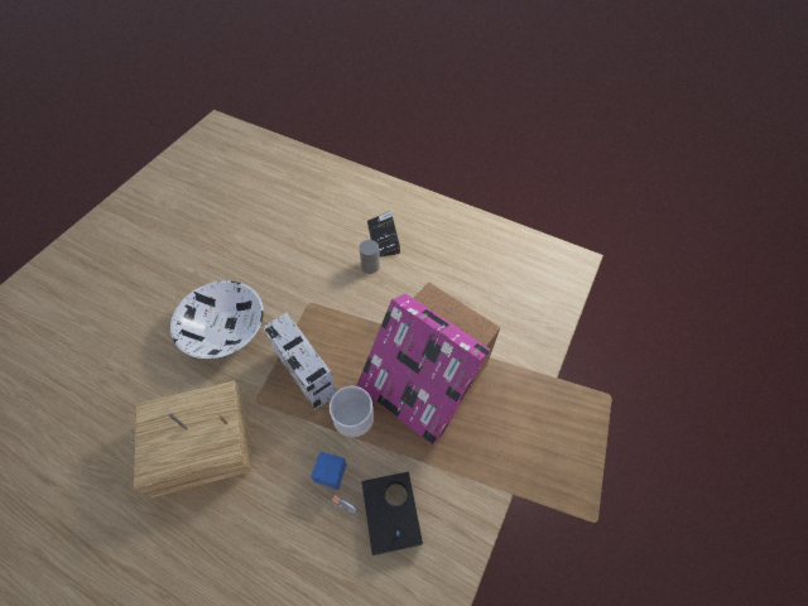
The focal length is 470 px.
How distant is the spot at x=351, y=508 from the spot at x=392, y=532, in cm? 6.8
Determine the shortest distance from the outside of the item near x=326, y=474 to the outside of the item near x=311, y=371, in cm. 8.0
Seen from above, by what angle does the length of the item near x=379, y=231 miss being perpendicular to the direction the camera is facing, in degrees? 79
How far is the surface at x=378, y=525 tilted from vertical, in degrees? 90
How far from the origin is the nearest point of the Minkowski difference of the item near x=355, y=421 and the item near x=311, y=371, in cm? 1.5
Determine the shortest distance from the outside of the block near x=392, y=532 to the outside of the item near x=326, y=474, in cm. 3.2
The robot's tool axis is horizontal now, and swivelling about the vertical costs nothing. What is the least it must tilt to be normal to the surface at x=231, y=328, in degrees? 90
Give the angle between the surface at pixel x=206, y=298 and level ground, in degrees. 43
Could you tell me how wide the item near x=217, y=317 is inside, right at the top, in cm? 15.2
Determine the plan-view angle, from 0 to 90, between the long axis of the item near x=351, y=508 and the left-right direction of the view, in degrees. 30
